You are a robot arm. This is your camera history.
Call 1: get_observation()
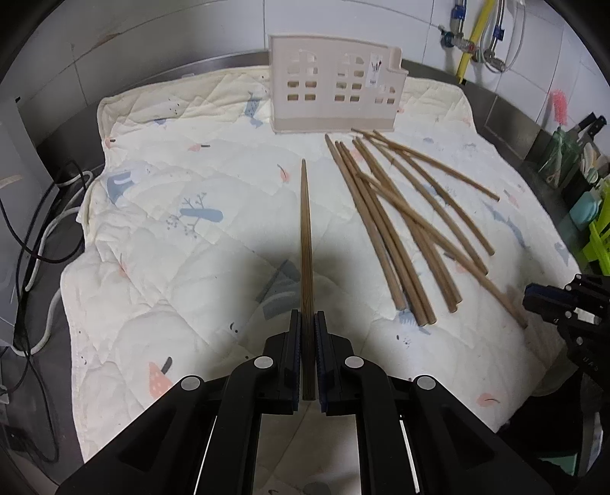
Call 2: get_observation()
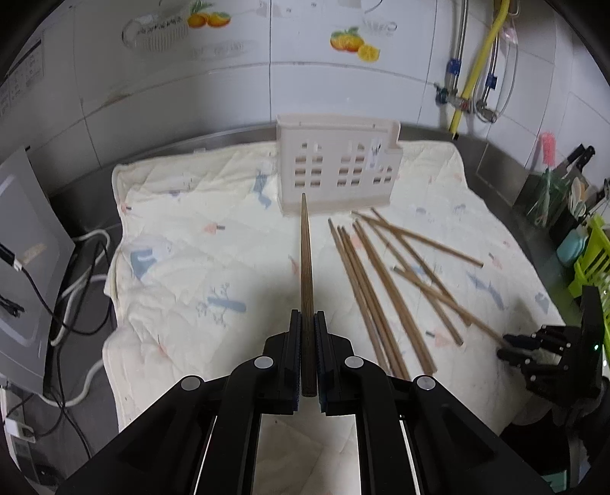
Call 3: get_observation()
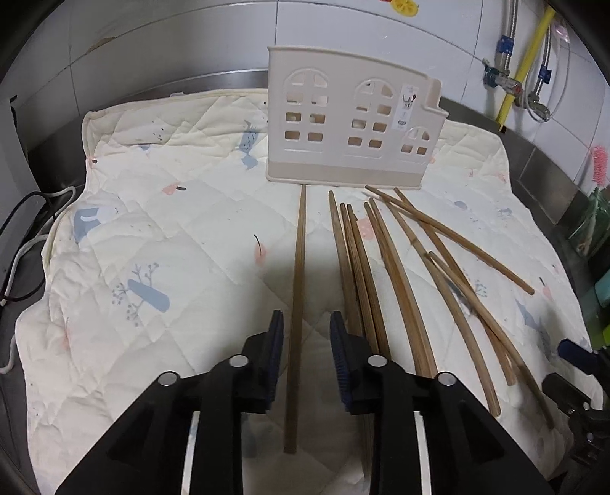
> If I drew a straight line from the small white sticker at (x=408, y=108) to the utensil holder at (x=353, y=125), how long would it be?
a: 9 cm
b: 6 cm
b
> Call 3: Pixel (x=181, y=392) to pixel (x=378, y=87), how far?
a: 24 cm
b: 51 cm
a
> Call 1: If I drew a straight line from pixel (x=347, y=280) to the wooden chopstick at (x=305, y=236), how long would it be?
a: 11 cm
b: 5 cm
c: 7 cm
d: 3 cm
b
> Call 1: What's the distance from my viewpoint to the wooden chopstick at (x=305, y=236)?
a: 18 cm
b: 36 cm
a
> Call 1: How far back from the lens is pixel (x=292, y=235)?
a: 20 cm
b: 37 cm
a
